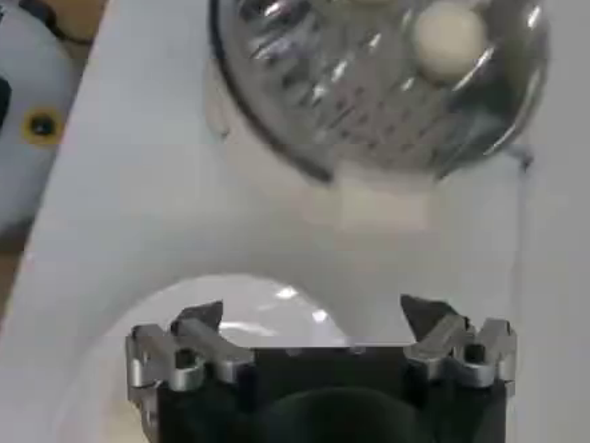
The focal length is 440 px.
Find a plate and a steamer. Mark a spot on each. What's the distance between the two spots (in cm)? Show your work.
Plate: pixel (254, 304), depth ≈ 46.6 cm
Steamer: pixel (305, 74), depth ≈ 38.9 cm
Offset in the image plane ≈ 23.0 cm
Depth offset = 46.6 - 38.9 = 7.7 cm
Total distance = sqrt(offset in the image plane^2 + depth offset^2) = sqrt(23.0^2 + 7.7^2) = 24.3 cm
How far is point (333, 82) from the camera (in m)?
0.397
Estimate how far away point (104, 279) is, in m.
0.444
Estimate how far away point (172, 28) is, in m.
0.522
